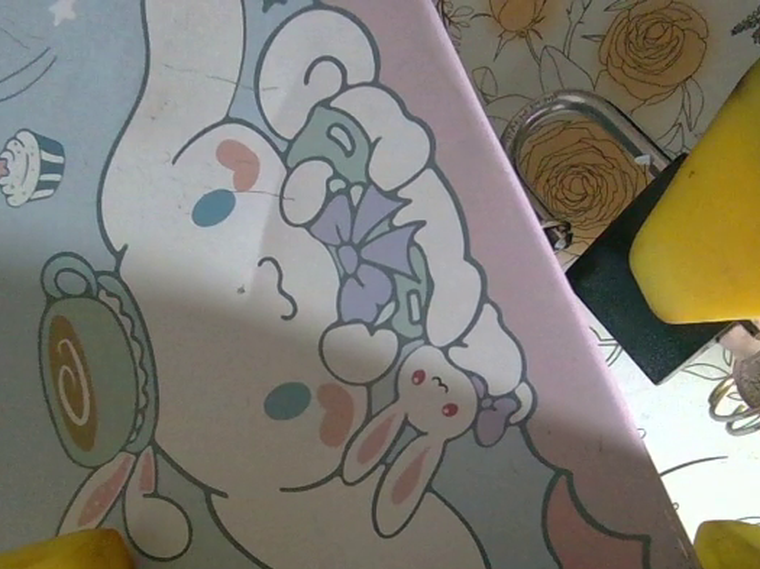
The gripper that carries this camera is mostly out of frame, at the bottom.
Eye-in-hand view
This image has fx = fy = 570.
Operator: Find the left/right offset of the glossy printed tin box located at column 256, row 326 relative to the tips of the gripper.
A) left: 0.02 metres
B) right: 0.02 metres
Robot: A)
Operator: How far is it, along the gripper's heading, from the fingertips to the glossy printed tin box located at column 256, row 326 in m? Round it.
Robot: 0.01 metres
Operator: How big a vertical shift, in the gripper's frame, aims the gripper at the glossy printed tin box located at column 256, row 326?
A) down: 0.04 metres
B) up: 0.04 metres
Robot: B)
